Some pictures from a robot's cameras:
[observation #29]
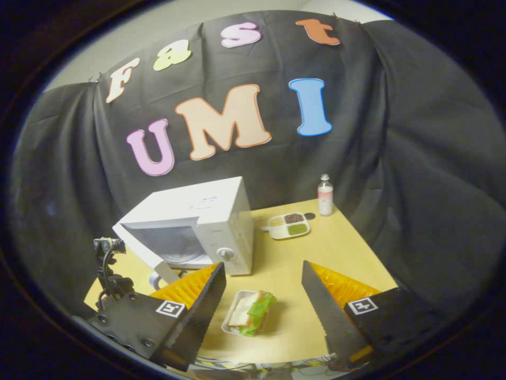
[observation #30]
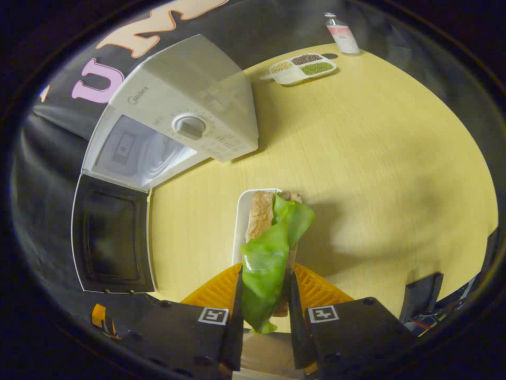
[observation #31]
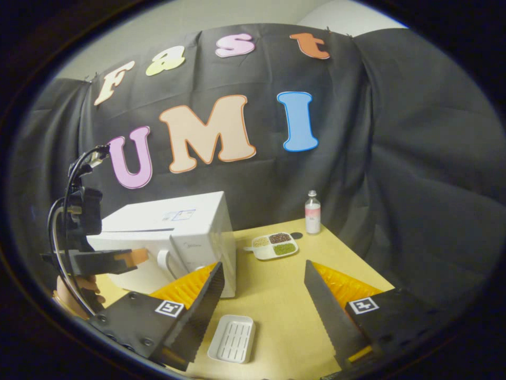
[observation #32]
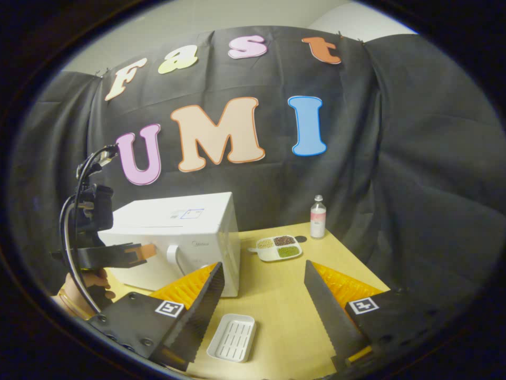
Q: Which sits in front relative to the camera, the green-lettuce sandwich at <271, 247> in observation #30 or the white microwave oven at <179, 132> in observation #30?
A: The green-lettuce sandwich.
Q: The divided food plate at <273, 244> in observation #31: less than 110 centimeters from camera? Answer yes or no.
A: yes
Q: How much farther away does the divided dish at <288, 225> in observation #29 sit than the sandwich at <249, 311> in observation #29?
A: by 39.4 centimeters
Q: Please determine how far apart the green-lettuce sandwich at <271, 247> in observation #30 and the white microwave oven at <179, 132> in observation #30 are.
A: About 18.9 centimeters, straight-line.
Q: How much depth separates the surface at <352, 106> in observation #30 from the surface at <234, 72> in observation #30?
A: The surface at <234, 72> in observation #30 is farther by 6.4 centimeters.
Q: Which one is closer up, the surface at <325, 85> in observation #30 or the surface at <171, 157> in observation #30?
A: The surface at <325, 85> in observation #30.
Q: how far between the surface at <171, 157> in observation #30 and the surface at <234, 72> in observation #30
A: Somewhere around 26.9 centimeters.
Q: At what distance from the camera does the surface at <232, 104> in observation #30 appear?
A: I'd estimate 22.8 centimeters.
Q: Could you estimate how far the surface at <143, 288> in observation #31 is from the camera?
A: Somewhere near 32.7 centimeters.
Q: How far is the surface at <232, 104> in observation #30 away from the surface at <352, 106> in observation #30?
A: Approximately 19.8 centimeters.
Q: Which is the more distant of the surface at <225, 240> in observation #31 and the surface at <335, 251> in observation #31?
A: The farther one is the surface at <335, 251> in observation #31.
